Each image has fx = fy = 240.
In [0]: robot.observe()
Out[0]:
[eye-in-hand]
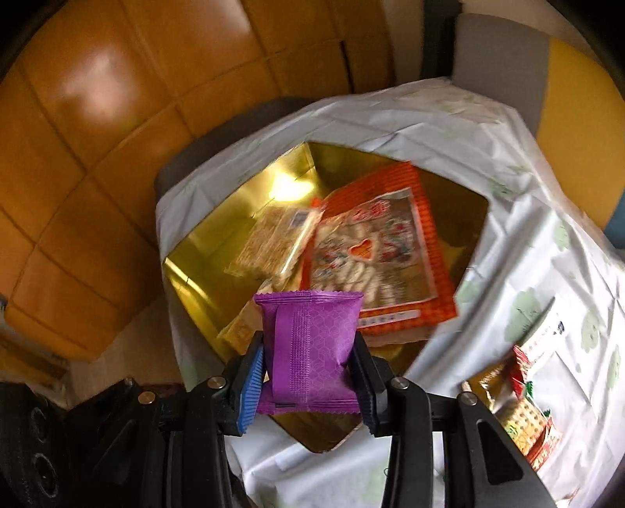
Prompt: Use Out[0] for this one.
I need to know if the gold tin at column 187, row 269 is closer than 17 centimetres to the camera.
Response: no

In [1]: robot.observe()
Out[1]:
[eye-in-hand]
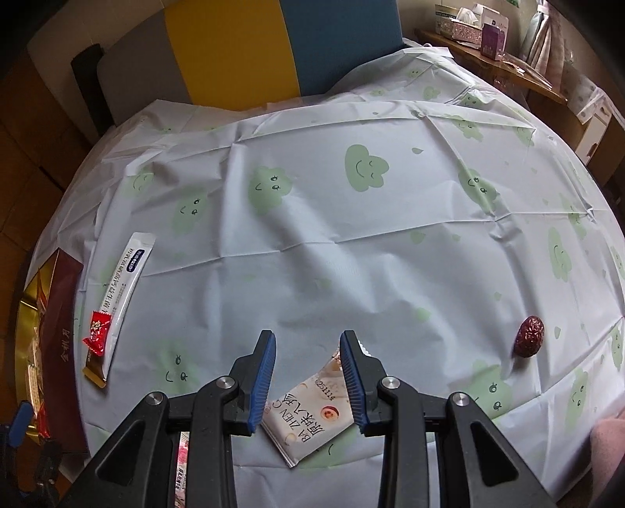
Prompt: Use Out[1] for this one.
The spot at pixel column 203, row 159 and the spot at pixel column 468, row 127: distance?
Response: 35.9 centimetres

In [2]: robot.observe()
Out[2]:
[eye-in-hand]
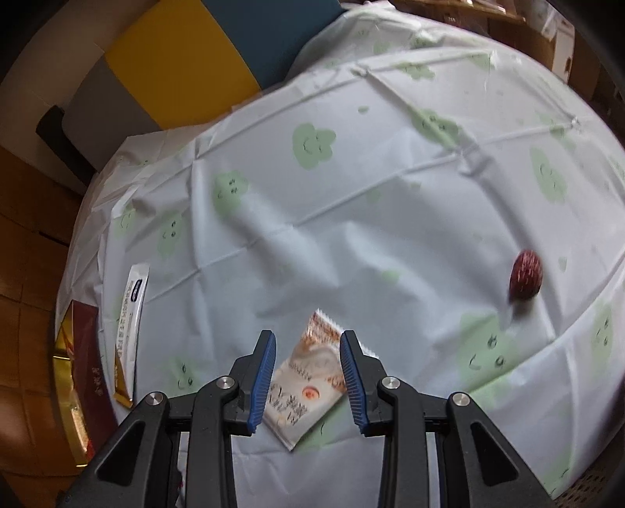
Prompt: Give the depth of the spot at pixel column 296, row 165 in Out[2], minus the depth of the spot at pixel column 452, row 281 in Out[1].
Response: 5.1 centimetres

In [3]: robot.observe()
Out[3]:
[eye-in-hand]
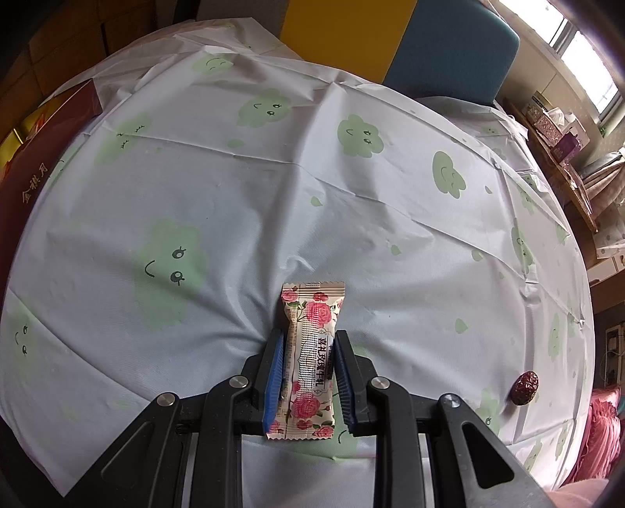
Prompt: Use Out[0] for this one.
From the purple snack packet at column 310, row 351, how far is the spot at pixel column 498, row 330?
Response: 18.6 centimetres

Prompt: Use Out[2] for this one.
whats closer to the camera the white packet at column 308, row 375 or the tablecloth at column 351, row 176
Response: the white packet

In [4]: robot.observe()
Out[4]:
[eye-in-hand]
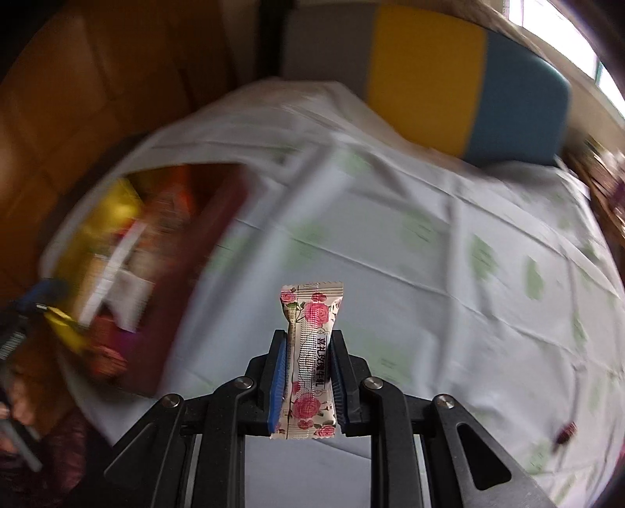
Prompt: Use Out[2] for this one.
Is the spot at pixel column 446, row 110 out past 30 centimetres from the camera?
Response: no

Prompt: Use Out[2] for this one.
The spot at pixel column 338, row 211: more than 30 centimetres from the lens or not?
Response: no

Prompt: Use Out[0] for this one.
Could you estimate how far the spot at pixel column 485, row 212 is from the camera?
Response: 18.3 centimetres

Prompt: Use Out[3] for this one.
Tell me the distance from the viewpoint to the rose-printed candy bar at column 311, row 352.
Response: 11.0 centimetres

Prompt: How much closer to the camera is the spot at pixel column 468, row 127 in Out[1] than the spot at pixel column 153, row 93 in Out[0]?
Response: 27.6 centimetres

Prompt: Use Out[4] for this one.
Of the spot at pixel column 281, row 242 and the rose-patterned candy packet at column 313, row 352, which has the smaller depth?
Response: the rose-patterned candy packet at column 313, row 352

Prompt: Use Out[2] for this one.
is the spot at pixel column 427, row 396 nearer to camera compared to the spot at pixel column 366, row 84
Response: yes

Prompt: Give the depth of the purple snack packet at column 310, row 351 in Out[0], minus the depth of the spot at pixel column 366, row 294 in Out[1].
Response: -6.5 centimetres

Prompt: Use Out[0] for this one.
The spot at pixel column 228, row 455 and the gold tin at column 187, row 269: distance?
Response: 23.6 centimetres

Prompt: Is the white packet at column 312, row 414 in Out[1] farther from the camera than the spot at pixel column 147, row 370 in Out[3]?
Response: yes

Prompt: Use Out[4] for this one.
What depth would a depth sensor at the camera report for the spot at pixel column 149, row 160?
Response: 44.9 centimetres

